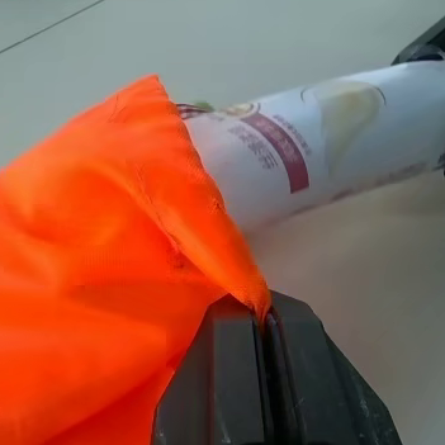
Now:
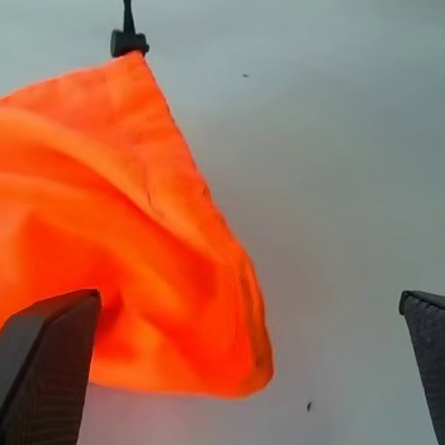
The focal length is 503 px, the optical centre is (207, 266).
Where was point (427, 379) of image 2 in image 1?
on the gripper
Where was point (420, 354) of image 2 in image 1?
on the gripper
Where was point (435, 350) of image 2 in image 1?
on the gripper
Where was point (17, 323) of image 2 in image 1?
on the gripper
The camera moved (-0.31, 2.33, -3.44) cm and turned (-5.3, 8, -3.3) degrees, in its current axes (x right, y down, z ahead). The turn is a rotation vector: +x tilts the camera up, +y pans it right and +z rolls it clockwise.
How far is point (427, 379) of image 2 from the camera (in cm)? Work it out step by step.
In image 1: it moves with the camera, so can't triangulate
Estimated depth ~ 9.5 cm
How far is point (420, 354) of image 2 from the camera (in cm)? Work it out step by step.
In image 1: it moves with the camera, so can't triangulate
Estimated depth ~ 9.8 cm
